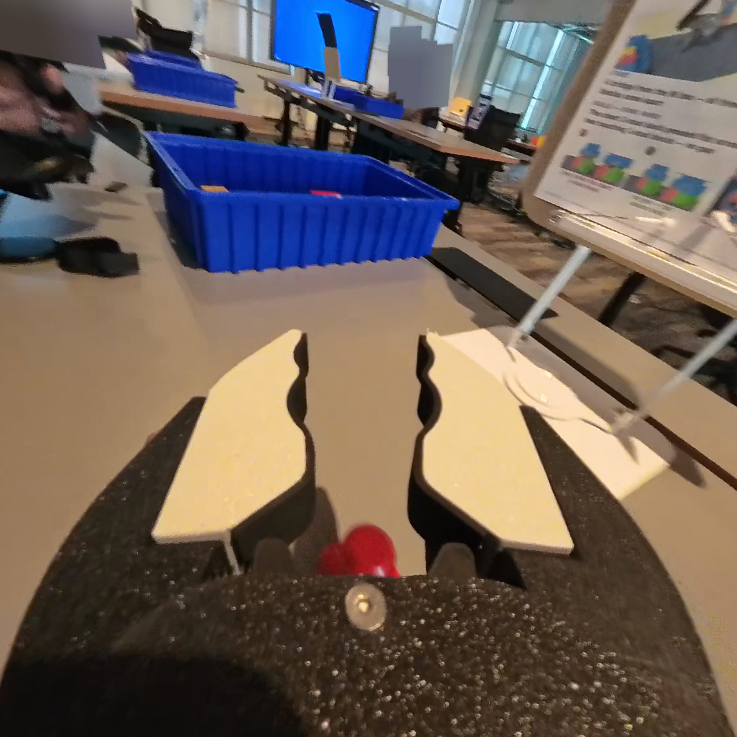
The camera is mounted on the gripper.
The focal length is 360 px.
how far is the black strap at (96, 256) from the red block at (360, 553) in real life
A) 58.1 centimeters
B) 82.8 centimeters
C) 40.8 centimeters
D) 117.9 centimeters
C)
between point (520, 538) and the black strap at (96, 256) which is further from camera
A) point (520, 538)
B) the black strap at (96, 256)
B)
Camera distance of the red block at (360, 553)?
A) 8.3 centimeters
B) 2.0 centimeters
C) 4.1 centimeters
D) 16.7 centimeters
D)
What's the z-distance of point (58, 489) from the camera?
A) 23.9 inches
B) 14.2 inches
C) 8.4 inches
C)
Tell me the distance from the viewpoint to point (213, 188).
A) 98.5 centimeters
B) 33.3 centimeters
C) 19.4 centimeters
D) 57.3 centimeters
D)
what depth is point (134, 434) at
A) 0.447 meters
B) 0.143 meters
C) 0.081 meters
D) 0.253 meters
D)
